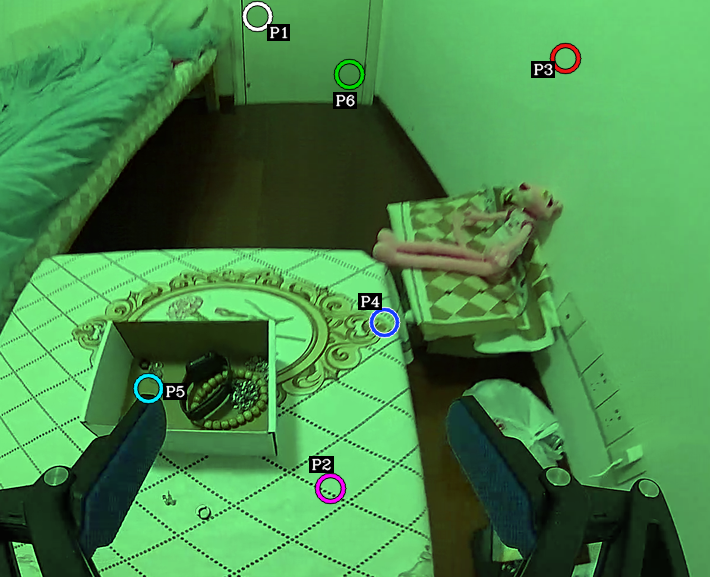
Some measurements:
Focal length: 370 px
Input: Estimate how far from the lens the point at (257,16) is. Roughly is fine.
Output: about 1732 mm
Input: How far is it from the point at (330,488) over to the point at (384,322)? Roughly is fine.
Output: about 216 mm
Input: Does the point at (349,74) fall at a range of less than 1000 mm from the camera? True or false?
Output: false
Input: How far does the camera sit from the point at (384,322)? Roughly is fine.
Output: about 460 mm
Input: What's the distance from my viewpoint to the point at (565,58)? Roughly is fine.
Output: about 630 mm
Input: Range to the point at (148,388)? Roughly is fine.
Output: about 349 mm
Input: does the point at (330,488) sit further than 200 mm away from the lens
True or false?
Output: true
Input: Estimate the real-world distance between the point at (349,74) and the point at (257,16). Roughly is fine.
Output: about 714 mm
